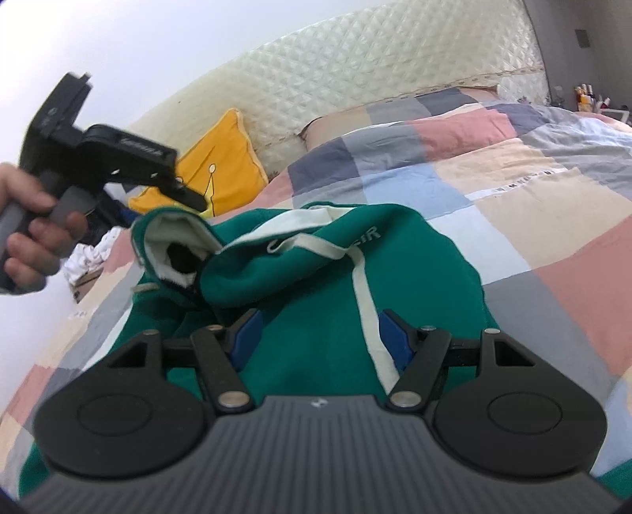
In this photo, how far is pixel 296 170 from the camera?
75.8 cm

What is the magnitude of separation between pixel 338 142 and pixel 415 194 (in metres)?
0.272

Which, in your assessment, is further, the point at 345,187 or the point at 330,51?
the point at 330,51

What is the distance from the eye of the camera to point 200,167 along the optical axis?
94.8 cm

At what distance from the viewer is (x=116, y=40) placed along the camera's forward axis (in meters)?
0.894

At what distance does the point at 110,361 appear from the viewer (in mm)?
63

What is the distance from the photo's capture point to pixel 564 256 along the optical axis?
0.269m

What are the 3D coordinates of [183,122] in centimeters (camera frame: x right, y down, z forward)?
(-56.2, -49.8, 101.4)

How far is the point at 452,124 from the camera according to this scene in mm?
630

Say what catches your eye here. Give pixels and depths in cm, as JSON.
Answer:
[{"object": "cream quilted headboard", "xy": [356, 67], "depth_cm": 89.1}]

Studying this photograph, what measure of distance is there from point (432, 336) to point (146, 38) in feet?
5.027

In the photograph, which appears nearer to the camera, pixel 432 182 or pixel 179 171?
pixel 432 182

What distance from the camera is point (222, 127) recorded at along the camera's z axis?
925 millimetres

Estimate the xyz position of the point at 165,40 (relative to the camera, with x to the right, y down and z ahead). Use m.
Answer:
(-0.696, -0.910, 0.916)

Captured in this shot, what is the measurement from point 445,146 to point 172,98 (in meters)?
1.045

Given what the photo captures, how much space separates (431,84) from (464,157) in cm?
46.9

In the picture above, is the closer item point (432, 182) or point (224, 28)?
point (432, 182)

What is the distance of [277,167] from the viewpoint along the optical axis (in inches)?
41.81
